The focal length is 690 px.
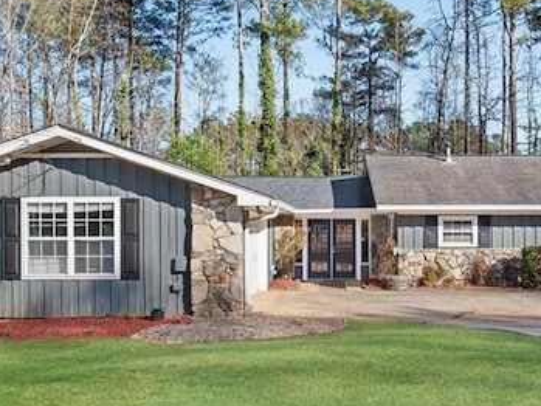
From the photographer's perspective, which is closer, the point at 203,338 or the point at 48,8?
the point at 203,338

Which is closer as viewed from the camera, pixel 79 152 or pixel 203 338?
pixel 203 338

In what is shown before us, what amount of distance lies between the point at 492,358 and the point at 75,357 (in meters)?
5.11

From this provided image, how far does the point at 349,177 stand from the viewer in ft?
77.7

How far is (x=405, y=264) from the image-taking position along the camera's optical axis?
61.9ft

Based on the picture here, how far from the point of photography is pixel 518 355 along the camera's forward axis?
8123 millimetres

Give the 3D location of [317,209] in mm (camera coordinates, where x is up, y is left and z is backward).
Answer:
(-209, -1350, -19881)

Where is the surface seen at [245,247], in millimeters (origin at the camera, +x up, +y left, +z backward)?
(-788, 435, -12211)

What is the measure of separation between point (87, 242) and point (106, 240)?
1.09 ft

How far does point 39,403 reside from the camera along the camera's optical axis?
613 cm

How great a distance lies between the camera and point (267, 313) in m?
12.8

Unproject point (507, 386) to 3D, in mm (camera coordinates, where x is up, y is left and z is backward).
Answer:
(-1762, -2276, -6466)

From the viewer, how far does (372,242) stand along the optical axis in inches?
782

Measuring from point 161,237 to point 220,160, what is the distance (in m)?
13.5

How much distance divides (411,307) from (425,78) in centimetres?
2385

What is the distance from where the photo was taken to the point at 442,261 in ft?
61.9

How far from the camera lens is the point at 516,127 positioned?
3342 cm

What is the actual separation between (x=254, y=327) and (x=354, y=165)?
25608mm

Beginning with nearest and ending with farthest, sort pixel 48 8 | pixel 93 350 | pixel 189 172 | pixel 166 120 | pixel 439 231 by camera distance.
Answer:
pixel 93 350
pixel 189 172
pixel 439 231
pixel 48 8
pixel 166 120

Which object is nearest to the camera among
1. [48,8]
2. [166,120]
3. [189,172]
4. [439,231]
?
[189,172]

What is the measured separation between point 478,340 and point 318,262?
1149 centimetres

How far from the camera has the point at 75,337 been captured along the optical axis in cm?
1044

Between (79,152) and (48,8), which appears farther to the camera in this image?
(48,8)
